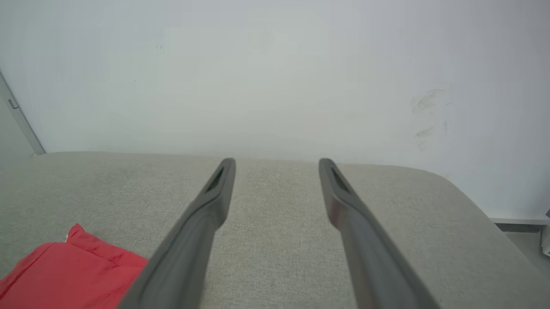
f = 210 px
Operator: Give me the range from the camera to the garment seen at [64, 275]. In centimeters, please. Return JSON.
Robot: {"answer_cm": 23.0}
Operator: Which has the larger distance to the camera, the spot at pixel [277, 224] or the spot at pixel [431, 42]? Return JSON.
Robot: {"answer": "spot at pixel [431, 42]"}
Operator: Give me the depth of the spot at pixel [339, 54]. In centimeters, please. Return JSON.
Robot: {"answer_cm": 53.7}
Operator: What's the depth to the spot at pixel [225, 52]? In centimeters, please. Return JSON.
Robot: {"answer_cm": 56.9}
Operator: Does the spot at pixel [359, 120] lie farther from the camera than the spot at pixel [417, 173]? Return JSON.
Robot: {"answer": true}
